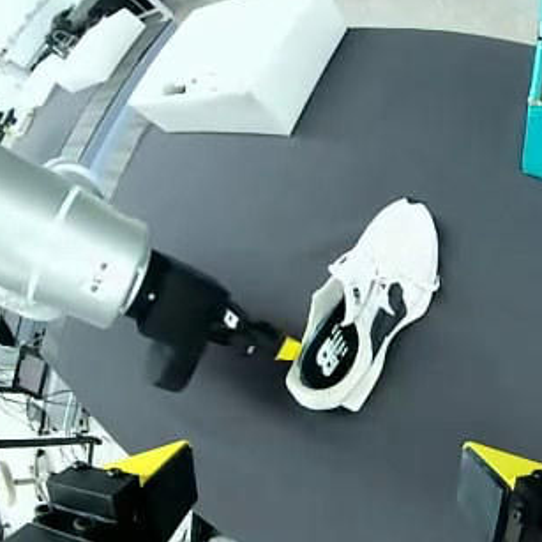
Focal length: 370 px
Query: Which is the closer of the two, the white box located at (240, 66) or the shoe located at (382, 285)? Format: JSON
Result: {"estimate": "shoe"}
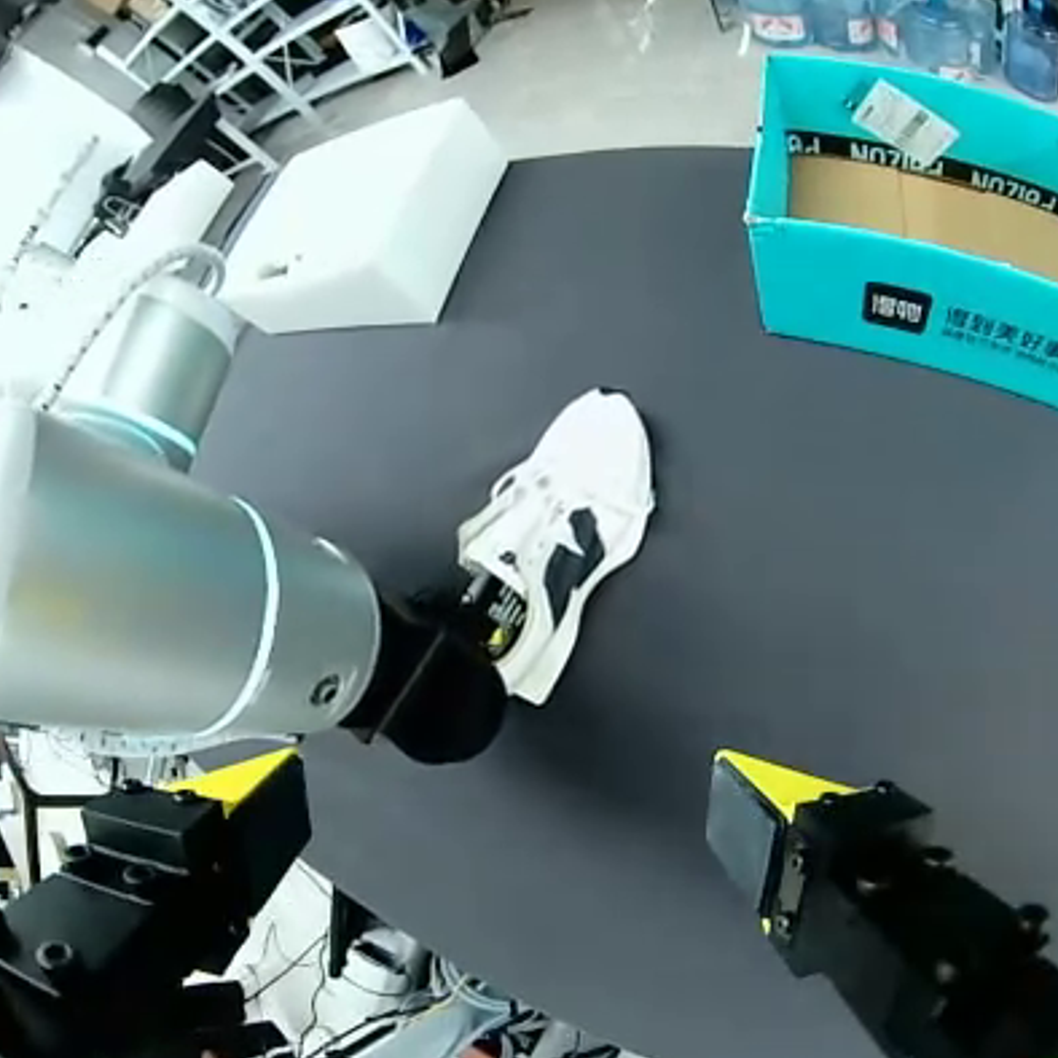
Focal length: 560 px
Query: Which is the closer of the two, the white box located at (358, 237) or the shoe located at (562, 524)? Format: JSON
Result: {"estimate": "shoe"}
